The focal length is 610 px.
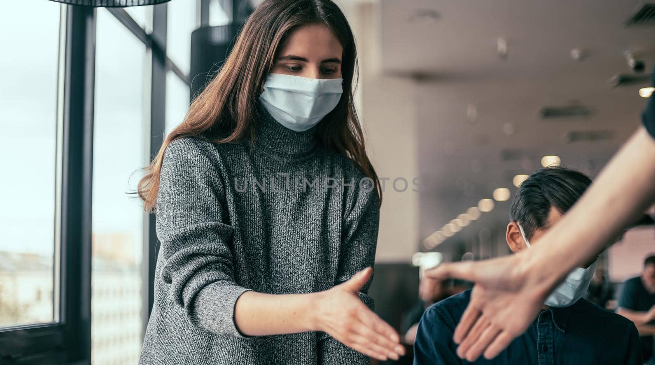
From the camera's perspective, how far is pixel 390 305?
7187 millimetres

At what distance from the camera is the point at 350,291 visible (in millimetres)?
735

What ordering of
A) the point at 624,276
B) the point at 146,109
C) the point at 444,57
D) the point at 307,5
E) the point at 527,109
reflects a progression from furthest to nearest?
the point at 624,276
the point at 527,109
the point at 444,57
the point at 146,109
the point at 307,5

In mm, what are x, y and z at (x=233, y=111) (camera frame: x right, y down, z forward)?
(-195, -148, 1262)

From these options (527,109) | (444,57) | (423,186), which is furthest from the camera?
(423,186)

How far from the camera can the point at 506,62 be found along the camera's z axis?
6.48 metres

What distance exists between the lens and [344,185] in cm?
134

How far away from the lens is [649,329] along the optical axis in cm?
460

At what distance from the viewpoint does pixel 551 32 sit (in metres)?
5.51

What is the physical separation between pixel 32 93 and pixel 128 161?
82cm

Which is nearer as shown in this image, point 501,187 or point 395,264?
point 395,264

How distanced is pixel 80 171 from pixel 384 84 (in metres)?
5.19

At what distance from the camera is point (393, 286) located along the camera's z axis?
23.6 feet

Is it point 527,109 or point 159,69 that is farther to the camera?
point 527,109

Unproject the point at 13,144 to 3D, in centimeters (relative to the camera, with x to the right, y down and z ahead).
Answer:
(-94, -11, 181)

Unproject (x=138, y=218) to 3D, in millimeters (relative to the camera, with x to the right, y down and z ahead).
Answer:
(-914, 176, 2942)

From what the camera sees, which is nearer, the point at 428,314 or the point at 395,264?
the point at 428,314

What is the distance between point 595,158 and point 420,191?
10.8ft

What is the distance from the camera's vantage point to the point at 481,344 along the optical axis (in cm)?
69

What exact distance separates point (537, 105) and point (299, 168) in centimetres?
734

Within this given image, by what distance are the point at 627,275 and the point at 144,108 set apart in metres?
14.9

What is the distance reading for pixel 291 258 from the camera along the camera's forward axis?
122 cm

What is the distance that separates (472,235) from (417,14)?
24015 mm
